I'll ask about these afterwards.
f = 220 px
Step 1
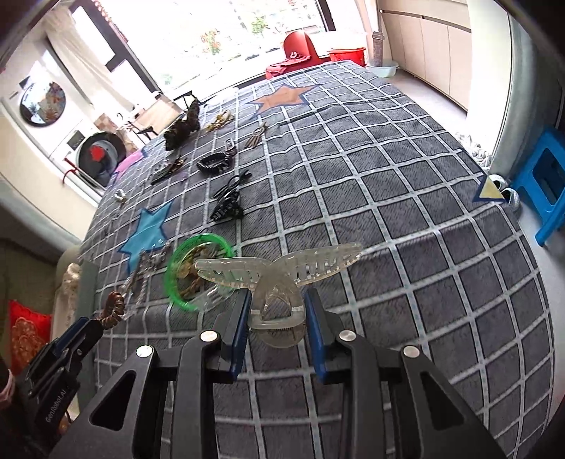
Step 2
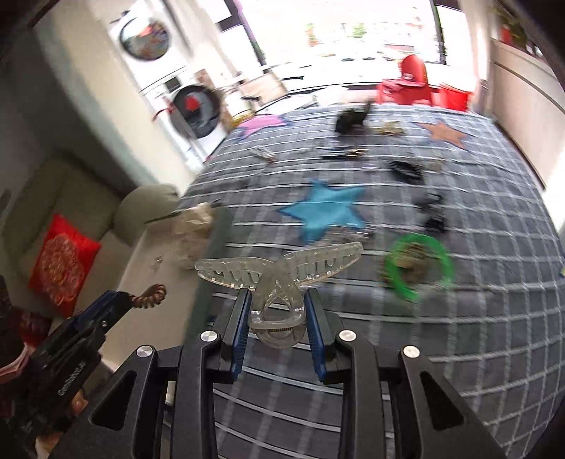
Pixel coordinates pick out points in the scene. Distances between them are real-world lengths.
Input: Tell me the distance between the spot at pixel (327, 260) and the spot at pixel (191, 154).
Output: 145.0 centimeters
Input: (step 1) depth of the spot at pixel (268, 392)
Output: 13.1 centimeters
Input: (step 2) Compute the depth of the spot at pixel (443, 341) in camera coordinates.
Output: 14.8 centimeters
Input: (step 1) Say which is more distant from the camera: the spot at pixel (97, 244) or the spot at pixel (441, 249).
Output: the spot at pixel (97, 244)
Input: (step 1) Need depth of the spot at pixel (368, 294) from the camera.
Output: 14.3 centimeters
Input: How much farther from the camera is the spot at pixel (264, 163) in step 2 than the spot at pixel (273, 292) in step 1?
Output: 30.6 centimeters
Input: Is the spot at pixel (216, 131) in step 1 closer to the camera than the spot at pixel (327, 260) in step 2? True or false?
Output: false
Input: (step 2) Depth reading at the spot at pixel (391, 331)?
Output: 17.8 centimeters
